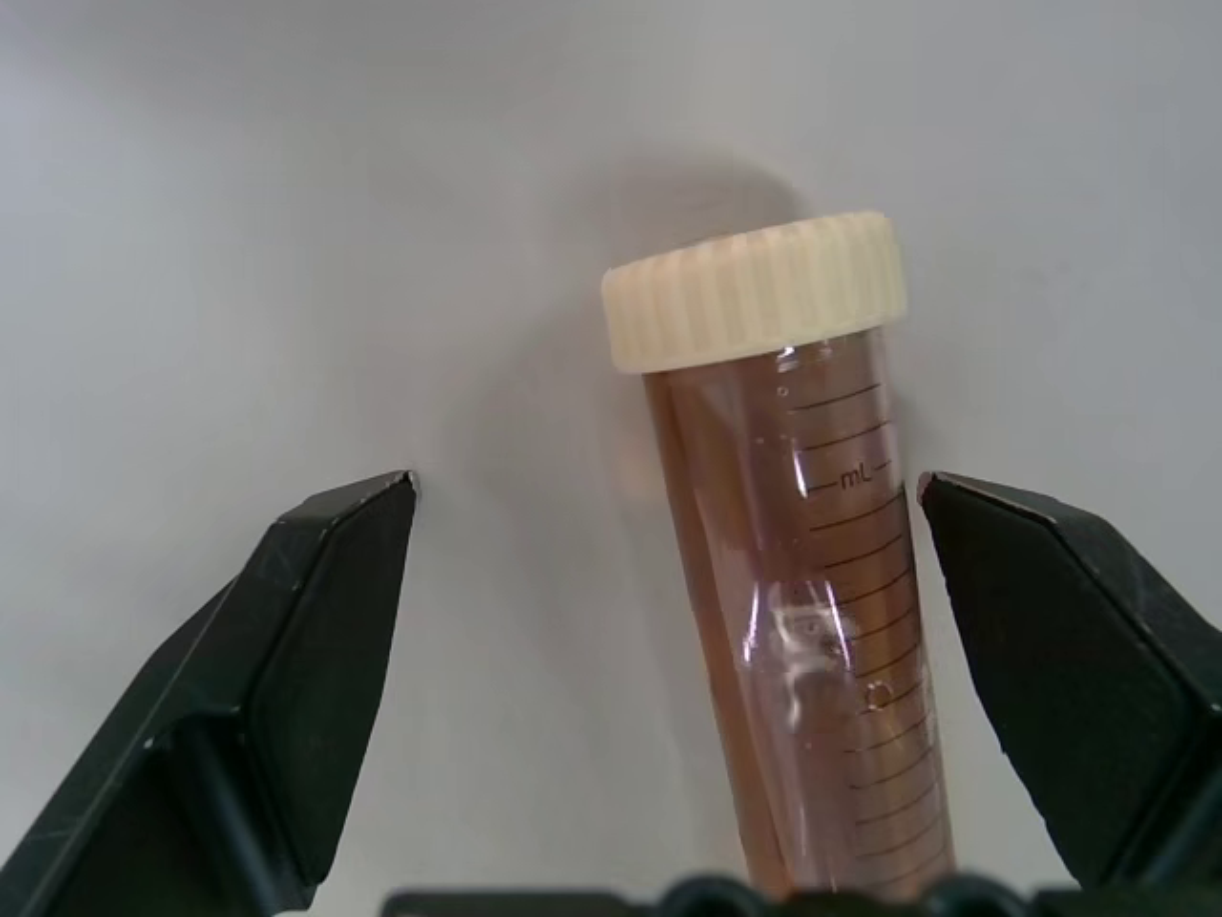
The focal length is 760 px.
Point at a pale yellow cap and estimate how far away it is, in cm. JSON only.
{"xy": [774, 287], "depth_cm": 8.2}
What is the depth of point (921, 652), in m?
0.10
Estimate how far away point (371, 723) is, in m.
0.08
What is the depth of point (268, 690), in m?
0.06
